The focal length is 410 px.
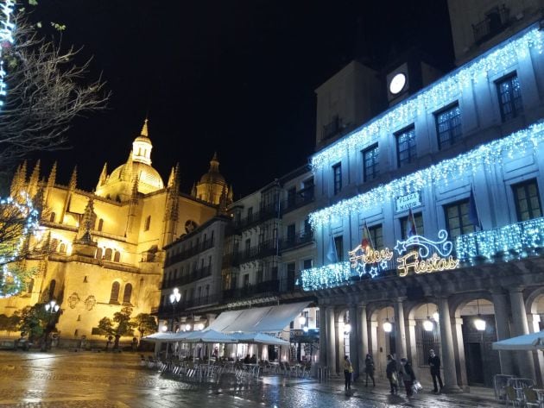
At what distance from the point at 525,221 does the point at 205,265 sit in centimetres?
3124

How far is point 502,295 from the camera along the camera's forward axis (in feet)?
50.0

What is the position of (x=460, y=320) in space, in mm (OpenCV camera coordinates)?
(7946, 4910, 17391)

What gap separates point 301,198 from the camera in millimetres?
29094

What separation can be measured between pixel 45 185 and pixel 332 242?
61514 mm

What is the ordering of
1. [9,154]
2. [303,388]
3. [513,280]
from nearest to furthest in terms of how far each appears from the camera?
[9,154] < [513,280] < [303,388]

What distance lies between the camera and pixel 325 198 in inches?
1010

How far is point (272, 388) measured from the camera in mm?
17328

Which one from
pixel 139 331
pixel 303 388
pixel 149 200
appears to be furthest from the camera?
pixel 149 200

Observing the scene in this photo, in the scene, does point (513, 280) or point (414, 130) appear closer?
point (513, 280)

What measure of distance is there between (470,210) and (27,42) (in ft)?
50.2

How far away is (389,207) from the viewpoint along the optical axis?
21281 mm

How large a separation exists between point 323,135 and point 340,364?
14430 mm

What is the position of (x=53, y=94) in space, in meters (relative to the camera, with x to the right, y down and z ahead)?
(-4.68, -2.34, 8.83)

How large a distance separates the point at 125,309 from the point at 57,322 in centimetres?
867

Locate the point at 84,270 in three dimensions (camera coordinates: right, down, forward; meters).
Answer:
(-26.34, 9.32, 57.91)

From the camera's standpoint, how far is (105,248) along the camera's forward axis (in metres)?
67.2

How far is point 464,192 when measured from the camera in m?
17.6

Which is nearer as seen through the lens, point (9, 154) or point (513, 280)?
point (9, 154)

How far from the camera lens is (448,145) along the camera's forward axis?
18.8m

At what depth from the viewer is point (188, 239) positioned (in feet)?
159

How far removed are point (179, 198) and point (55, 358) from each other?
128ft

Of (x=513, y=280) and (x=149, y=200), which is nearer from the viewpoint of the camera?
(x=513, y=280)
